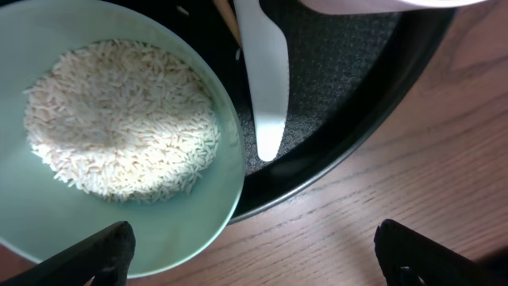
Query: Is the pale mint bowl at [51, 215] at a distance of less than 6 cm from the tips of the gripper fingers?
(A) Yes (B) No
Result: B
